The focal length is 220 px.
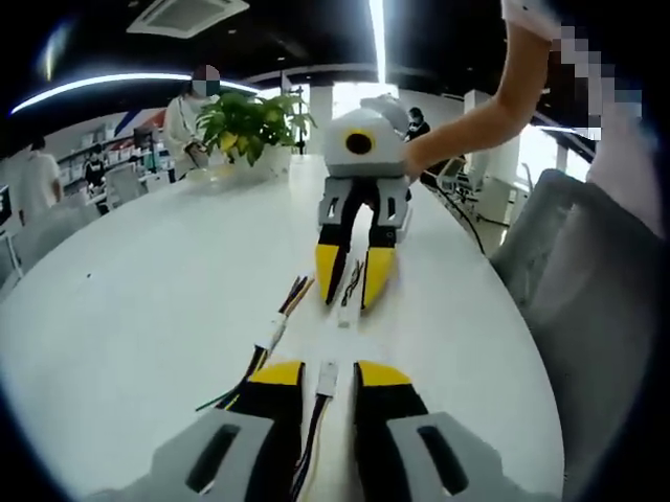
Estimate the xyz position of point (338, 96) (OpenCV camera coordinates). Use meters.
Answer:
(0.119, -3.776, 4.129)

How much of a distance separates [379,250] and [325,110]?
5473 millimetres

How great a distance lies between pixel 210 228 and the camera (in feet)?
1.104

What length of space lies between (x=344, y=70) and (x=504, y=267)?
531.0 centimetres

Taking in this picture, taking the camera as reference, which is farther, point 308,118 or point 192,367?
point 308,118

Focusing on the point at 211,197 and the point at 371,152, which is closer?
the point at 371,152

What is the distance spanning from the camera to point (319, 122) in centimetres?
455.0

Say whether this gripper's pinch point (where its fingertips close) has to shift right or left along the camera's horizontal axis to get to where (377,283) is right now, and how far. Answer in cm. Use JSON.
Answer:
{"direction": "right", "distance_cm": 3.6}

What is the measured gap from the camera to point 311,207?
42.6 cm

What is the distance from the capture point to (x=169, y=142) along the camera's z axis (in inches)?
37.50

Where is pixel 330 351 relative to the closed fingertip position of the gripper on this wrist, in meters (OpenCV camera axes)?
(0.000, 0.016, 0.021)

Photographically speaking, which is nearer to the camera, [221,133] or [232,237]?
[232,237]

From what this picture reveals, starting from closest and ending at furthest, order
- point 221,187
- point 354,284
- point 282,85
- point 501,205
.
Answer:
point 354,284
point 221,187
point 282,85
point 501,205

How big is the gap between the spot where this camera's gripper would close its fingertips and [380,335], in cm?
5.3

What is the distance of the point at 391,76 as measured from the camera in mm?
3520

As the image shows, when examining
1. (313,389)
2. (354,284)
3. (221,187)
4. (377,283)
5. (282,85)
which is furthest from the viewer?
(282,85)

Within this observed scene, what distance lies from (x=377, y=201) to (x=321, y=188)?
15.37 inches

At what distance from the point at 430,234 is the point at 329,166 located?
211 millimetres

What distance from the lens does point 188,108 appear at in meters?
0.948

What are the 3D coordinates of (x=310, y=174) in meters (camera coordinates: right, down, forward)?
(-0.089, -0.325, 0.804)

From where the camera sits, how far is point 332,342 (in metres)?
0.153

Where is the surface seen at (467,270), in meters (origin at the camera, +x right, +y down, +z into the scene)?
(0.169, 0.015, 0.241)

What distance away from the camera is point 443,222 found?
15.24 inches

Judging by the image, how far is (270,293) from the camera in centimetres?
20.0

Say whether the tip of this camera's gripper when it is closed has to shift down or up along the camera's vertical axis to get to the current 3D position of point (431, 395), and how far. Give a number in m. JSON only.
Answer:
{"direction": "down", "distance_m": 0.038}

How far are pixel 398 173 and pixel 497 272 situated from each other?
7.93 inches

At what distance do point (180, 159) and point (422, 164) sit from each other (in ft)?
4.596
